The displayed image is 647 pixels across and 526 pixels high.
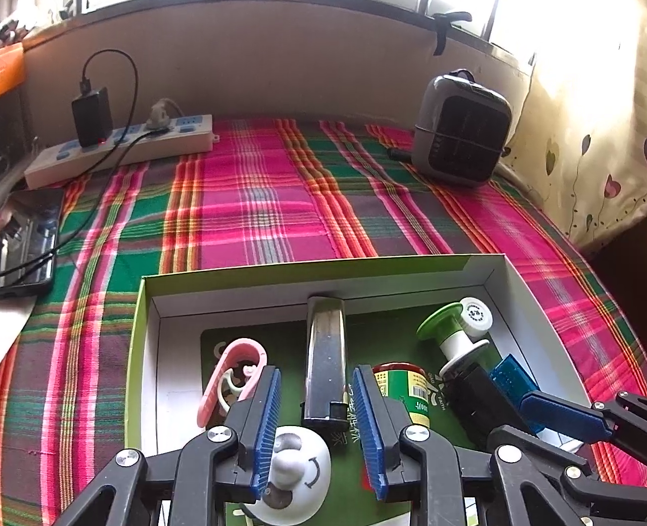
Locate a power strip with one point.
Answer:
(119, 146)

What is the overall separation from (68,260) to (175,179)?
0.13 m

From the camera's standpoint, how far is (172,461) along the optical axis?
0.208ft

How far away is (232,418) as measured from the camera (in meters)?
0.08

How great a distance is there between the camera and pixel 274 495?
0.09m

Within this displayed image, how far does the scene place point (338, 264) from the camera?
0.17 metres

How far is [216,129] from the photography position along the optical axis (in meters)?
0.39

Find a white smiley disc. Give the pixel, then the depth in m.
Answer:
[294,476], 0.096 m

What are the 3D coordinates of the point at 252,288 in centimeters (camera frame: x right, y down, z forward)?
(-3.9, 1.4, 16.7)

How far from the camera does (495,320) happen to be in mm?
204

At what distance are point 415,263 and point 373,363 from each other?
6.7 cm

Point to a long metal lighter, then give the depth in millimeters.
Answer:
[325,355], 153 millimeters

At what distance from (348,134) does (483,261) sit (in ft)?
0.99

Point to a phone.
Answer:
[21,250]

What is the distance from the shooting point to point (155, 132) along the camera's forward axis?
30.4cm

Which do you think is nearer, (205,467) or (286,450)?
(205,467)

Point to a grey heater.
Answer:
(463,129)

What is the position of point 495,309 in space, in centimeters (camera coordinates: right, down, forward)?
(13.3, 3.3, 21.2)

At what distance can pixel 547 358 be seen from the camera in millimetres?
163

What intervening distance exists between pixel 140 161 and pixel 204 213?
0.15 meters

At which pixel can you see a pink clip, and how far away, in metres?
(231,381), 0.132 metres

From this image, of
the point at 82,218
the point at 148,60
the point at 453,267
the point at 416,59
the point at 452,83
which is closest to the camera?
the point at 453,267

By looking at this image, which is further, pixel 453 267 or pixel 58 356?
pixel 453 267
